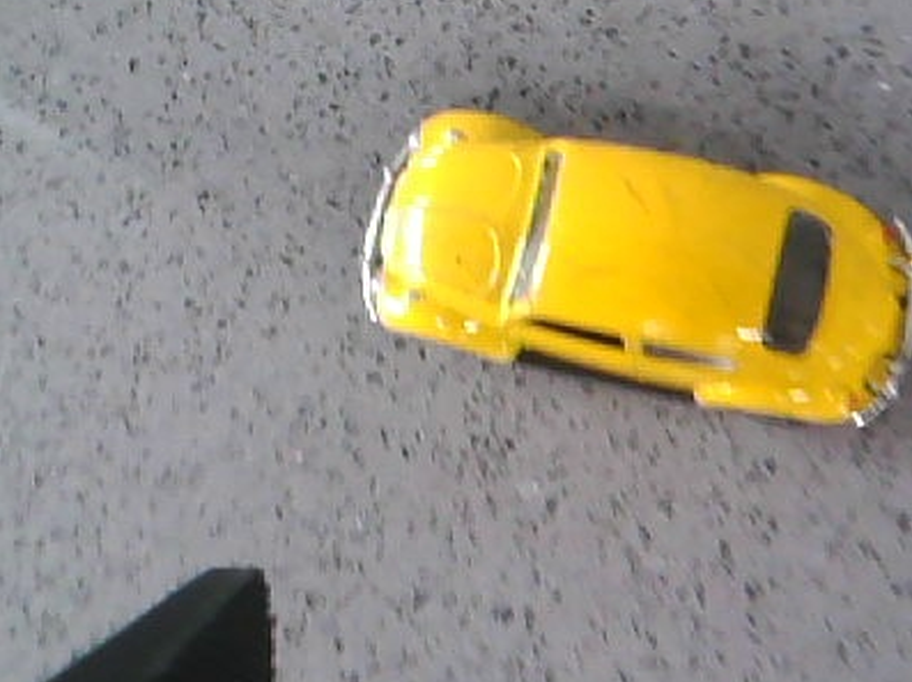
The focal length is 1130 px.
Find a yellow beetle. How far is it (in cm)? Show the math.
Location: (761, 295)
Edge pixels: (622, 376), (668, 154)
Apparent size = √((668 - 622)² + (376 - 154)²) = 227 px
Actual size ≈ 4.4 cm
Distance from the camera = focal length × actual size / apparent size = 1130 × 4.4 / 227 = 21.9 cm
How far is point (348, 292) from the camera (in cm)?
25.1
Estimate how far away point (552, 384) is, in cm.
24.3
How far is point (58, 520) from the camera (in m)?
0.249
